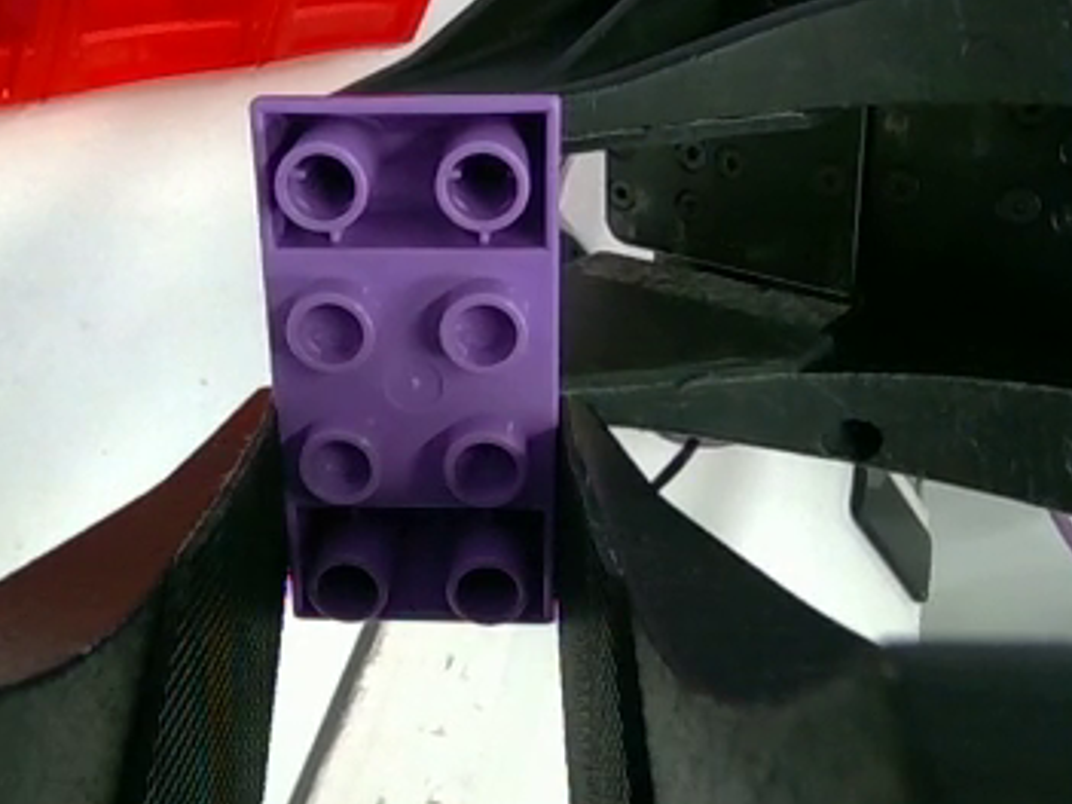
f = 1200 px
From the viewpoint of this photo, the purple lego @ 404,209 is 130 millimeters away.
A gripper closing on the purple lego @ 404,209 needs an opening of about 31 millimeters.
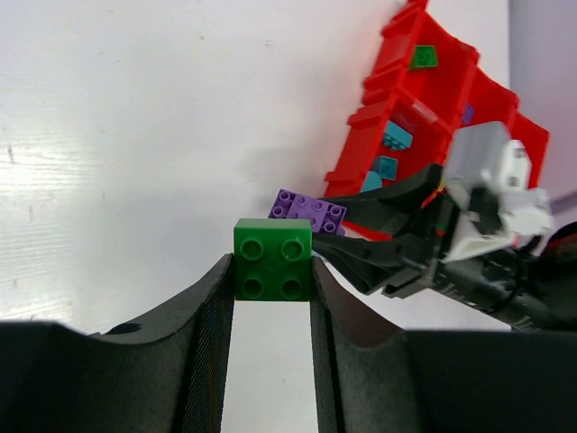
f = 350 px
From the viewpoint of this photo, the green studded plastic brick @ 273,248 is 140 millimeters away.
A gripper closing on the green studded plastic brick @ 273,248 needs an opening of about 30 millimeters.
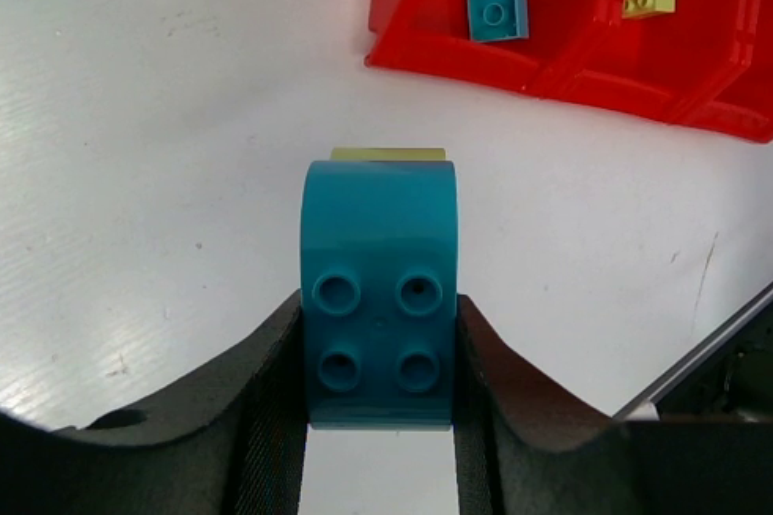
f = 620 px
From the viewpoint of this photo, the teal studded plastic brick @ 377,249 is 120 millimeters away.
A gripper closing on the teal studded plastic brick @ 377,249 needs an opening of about 30 millimeters.
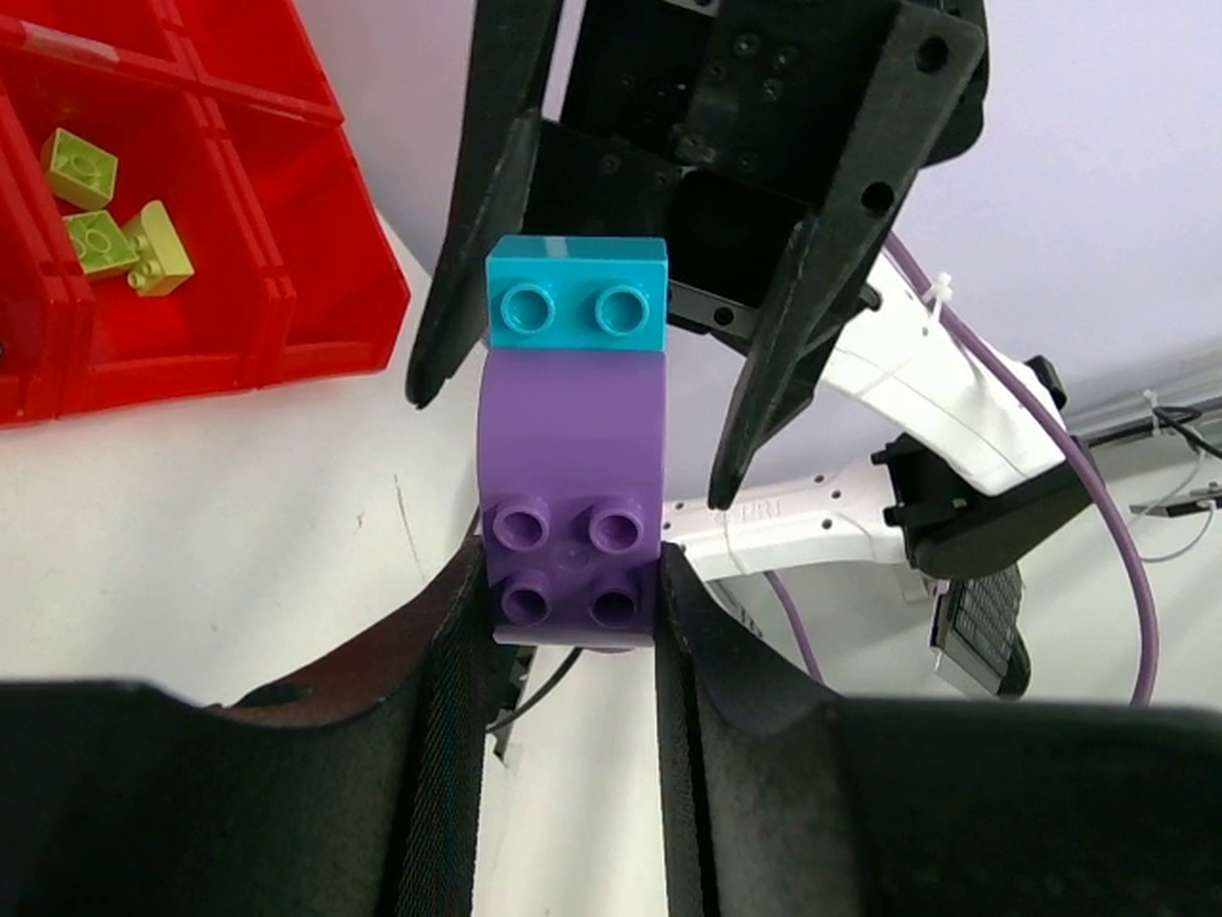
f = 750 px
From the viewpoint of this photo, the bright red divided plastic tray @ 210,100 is 443 millimeters away.
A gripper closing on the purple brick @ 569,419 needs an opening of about 30 millimeters.
